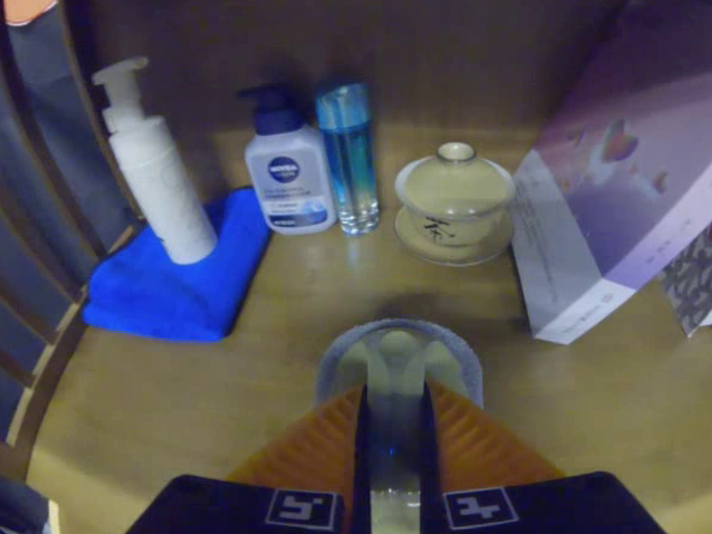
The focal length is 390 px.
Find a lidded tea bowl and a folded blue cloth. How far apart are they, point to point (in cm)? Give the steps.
Lidded tea bowl: at (454, 200), depth ≈ 23.5 cm
Folded blue cloth: at (178, 282), depth ≈ 23.9 cm
Gap in the image plane ≈ 19.7 cm
Depth gap = 23.9 - 23.5 = 0.4 cm
Total distance = √(gap in the image plane² + depth gap²) = √(19.7² + 0.4²) = 19.7 cm
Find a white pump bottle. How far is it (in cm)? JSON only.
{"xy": [156, 173], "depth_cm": 22.4}
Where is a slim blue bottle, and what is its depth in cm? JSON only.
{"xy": [348, 153], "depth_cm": 24.8}
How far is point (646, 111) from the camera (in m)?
0.166
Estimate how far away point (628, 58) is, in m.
0.186
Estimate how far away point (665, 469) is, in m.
0.127
